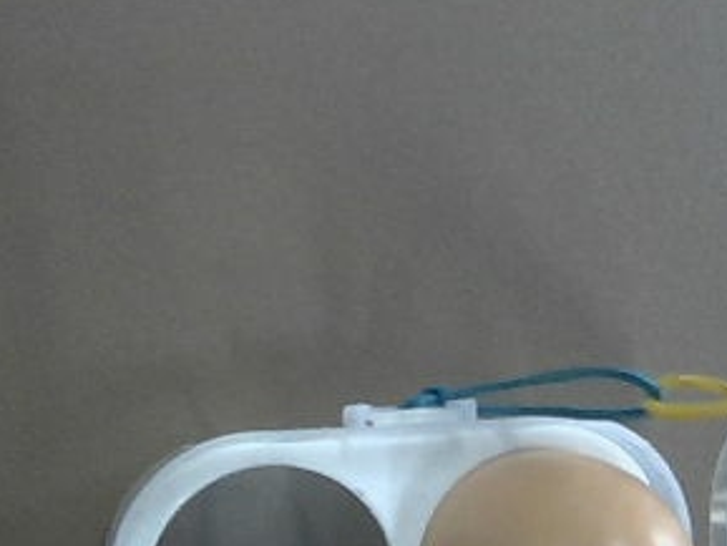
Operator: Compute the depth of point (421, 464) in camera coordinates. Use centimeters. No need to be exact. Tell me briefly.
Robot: The range from the camera to point (421, 464) is 20 cm.
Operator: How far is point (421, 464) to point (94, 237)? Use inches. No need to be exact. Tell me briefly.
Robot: Point (421, 464) and point (94, 237) sit about 3 in from each other.
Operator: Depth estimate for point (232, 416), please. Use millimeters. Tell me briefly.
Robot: In this image, the depth of point (232, 416) is roughly 222 mm.
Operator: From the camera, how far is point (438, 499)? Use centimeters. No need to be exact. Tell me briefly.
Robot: Point (438, 499) lies at roughly 20 cm from the camera.
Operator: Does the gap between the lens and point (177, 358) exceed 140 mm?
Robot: yep
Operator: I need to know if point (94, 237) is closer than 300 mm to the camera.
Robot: yep
